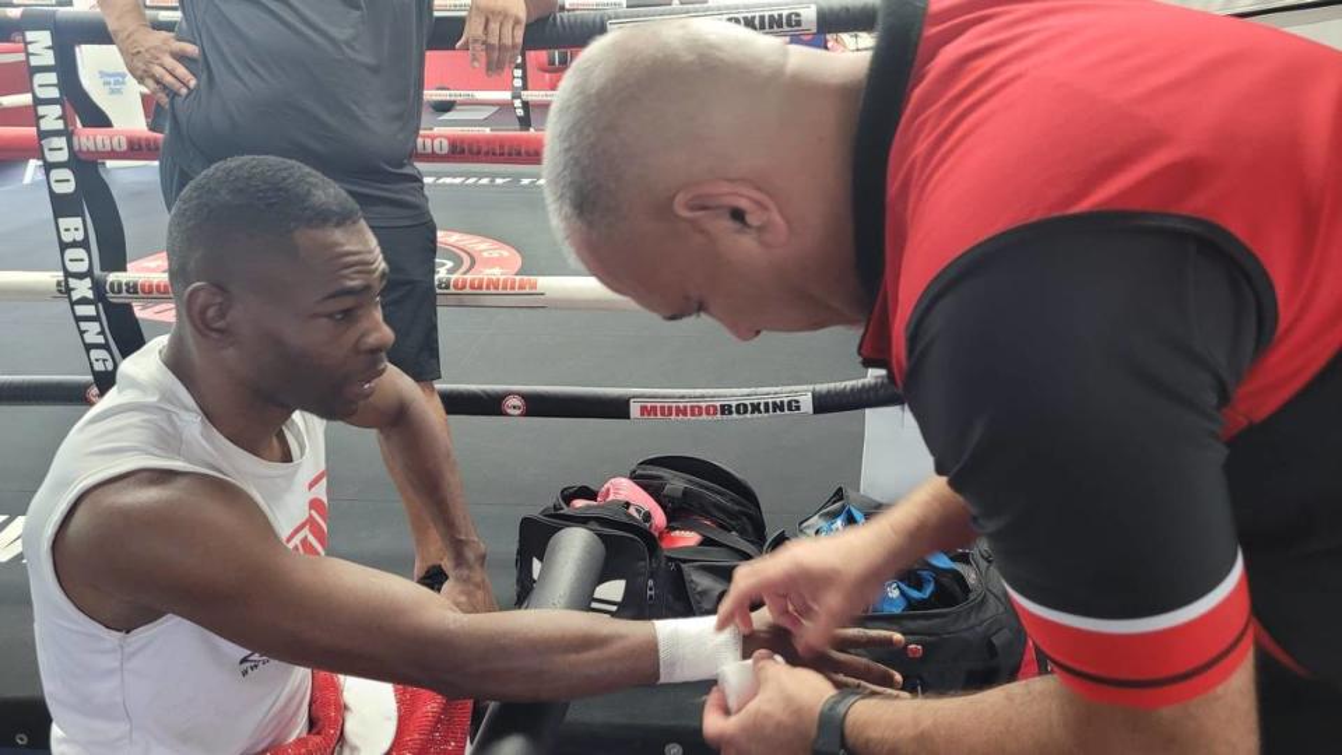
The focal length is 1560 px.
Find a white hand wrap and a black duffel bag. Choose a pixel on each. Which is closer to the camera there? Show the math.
White hand wrap: pixel (694, 649), depth ≈ 133.8 cm
Black duffel bag: pixel (940, 611), depth ≈ 182.8 cm
Compare the depths: 133.8 < 182.8
Answer: white hand wrap
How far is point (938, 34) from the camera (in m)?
1.026
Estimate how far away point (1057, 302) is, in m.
0.916
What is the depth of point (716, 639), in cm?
133.6
